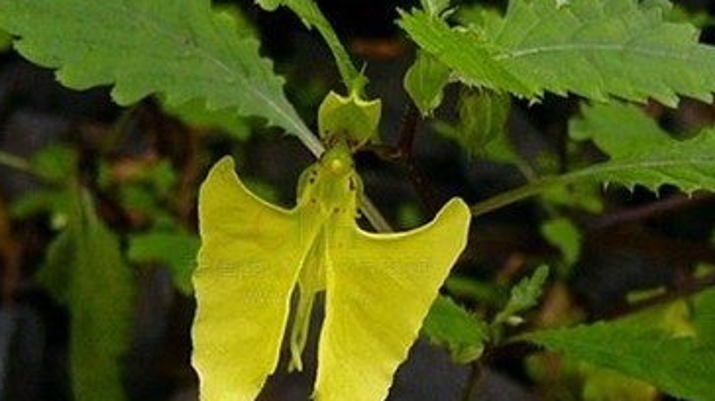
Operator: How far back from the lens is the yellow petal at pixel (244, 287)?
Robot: about 8.9 inches
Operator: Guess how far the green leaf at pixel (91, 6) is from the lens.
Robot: about 9.7 inches
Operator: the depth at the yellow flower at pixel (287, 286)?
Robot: about 9.0 inches
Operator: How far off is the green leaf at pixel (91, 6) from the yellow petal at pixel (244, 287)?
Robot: about 1.8 inches
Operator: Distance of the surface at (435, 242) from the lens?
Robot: about 8.7 inches
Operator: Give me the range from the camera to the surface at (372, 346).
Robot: about 8.7 inches
